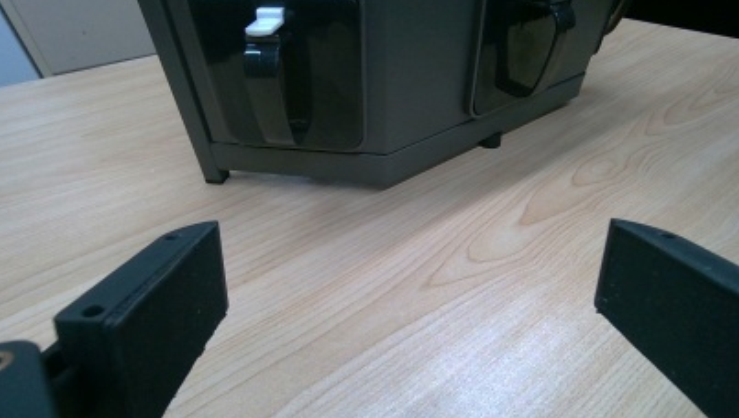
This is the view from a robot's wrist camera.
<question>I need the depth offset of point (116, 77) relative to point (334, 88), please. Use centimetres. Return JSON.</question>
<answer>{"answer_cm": 22}</answer>
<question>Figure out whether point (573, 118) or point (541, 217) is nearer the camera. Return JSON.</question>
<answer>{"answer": "point (541, 217)"}</answer>
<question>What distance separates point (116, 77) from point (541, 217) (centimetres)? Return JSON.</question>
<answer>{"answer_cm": 42}</answer>
